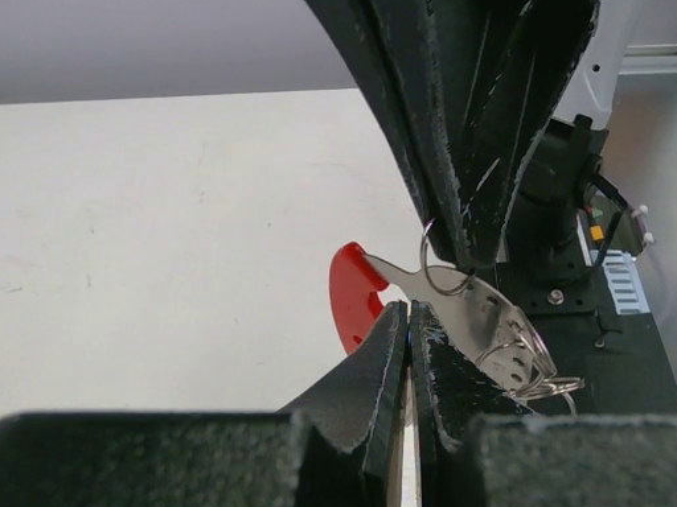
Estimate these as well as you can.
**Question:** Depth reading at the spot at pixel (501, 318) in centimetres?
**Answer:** About 16.1 centimetres

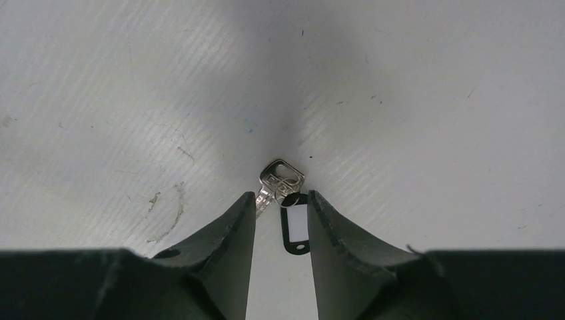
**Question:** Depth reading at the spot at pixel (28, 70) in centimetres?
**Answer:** About 13.0 centimetres

